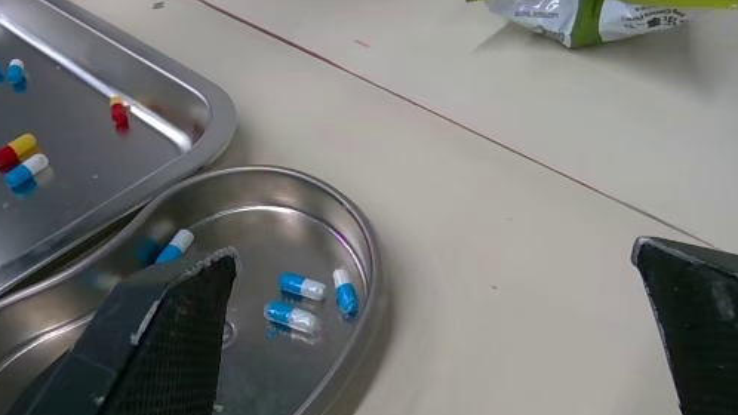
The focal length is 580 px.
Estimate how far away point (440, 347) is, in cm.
22.0
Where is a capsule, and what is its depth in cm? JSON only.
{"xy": [28, 168], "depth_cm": 28.1}
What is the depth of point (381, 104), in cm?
32.9
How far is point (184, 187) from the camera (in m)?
0.251
